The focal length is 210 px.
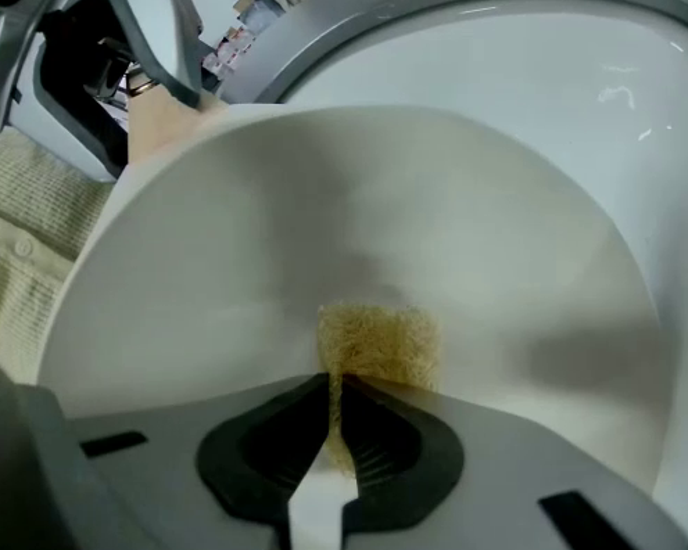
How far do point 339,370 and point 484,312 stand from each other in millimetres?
101

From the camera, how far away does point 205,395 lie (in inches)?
3.99

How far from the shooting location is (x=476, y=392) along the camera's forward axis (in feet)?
0.372

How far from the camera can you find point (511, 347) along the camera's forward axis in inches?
4.63

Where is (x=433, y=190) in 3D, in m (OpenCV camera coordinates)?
(0.046, -0.044, 0.099)

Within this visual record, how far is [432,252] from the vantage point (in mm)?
113

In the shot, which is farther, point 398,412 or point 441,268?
point 441,268

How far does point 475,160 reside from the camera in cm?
9.0

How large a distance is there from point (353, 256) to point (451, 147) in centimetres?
7.8

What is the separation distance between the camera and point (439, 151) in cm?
9.3

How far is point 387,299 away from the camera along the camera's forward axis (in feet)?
0.388

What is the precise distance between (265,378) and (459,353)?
123 millimetres

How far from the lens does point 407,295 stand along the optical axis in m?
0.118

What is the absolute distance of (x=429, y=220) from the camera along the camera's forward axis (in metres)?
0.106

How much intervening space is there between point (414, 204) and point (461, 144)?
4.0 cm

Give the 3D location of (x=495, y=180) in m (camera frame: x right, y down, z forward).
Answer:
(0.081, -0.050, 0.091)

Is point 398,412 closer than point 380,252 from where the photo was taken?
Yes

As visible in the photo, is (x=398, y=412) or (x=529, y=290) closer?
(x=398, y=412)

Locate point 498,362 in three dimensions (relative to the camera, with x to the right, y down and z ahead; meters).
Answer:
(0.106, 0.060, 0.118)
